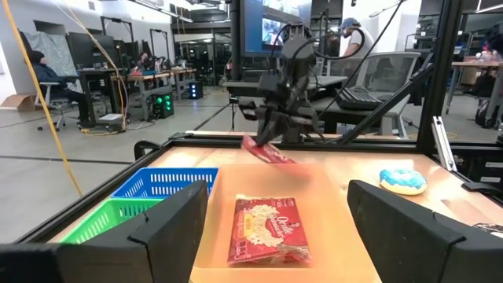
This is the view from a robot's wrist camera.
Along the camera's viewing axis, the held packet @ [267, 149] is 53.4 cm out.
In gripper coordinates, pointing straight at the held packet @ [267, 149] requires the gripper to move down.
